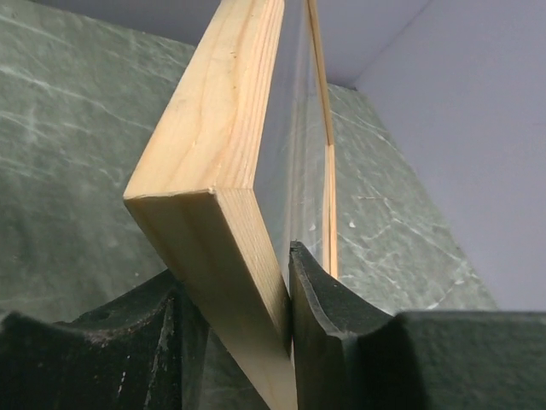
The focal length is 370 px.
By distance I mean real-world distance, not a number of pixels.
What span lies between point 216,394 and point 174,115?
0.883 ft

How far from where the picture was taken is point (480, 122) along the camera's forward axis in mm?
657

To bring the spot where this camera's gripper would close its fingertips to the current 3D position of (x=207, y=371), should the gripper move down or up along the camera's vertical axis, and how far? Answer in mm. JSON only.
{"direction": "down", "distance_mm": 120}

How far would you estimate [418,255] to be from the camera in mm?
584

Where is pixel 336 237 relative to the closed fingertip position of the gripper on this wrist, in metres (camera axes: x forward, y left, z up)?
(0.322, -0.089, -0.022)

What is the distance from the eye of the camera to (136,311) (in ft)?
0.25

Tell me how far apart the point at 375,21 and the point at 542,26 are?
26.9cm

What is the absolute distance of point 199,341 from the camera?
11.4 cm

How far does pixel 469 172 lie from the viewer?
2.207 feet

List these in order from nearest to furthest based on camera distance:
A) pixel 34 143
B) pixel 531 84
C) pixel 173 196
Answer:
pixel 173 196 → pixel 34 143 → pixel 531 84

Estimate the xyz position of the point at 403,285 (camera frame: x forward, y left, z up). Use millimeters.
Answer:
(520, -181, -112)

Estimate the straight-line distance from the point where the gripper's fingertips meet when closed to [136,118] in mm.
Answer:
325

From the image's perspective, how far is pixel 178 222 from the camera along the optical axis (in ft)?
0.26

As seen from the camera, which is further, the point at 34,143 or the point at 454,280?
the point at 454,280

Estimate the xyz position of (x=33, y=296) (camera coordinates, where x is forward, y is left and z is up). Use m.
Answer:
(0.265, 0.175, -0.067)

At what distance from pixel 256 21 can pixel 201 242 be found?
89mm

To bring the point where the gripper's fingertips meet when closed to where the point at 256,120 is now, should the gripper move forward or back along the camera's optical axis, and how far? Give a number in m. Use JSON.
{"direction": "back", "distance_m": 0.050}

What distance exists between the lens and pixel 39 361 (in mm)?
39

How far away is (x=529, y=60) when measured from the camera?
1.966ft

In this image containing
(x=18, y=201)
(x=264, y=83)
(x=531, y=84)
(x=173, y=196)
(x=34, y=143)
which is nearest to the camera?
(x=173, y=196)

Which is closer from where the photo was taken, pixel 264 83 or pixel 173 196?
pixel 173 196

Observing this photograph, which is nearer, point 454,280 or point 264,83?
point 264,83

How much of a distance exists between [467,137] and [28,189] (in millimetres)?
678

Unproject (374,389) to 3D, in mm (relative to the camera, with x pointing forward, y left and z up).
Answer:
(44, -12, -22)

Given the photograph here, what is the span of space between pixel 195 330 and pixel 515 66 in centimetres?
71.3

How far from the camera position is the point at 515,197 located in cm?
61.8

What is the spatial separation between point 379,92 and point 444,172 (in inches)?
9.07
